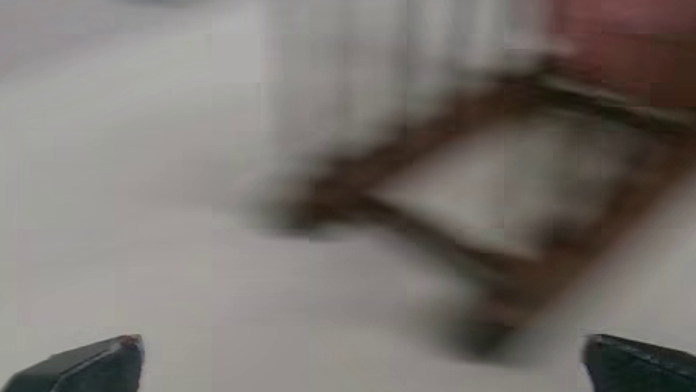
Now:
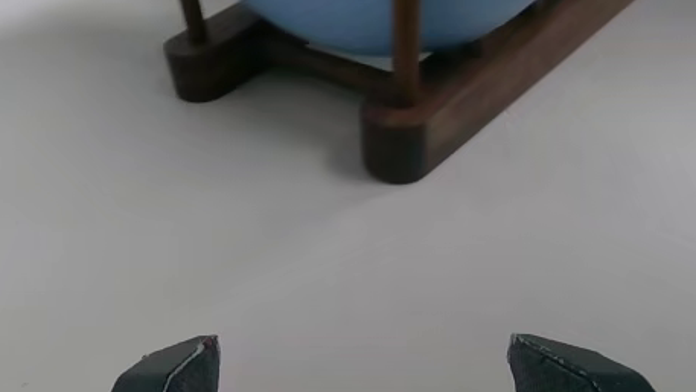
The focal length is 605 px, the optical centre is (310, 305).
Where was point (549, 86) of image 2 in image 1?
[620, 261]
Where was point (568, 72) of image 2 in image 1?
[639, 249]
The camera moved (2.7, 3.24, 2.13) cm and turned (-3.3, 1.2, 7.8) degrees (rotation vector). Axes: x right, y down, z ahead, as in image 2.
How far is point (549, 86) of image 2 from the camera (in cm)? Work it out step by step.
Match in image 1: (620, 261)
Lens distortion: small
With the camera's turn undone = (620, 261) rotated by (3.3, -1.2, -7.8) degrees = (595, 186)
Parallax in y = 186 - 86 = 100 px
Pixels from centre = 186 - 305 = -119 px
Depth = (focal length * move down - pixels from centre * move ahead) / parallax = (605 * 3.24 - (-119) * 2.13) / 100 = (1960.2 - (-253.47)) / 100 = 2213.67 / 100 = 22.1 cm
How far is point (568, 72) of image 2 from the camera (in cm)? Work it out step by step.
Match in image 1: (639, 249)
Lens distortion: small
With the camera's turn undone = (639, 249) rotated by (3.3, -1.2, -7.8) degrees = (613, 171)
Parallax in y = 171 - 72 = 99 px
Pixels from centre = 171 - 305 = -134 px
Depth = (focal length * move down - pixels from centre * move ahead) / parallax = (605 * 3.24 - (-134) * 2.13) / 99 = (1960.2 - (-285.42)) / 99 = 2245.62 / 99 = 22.7 cm
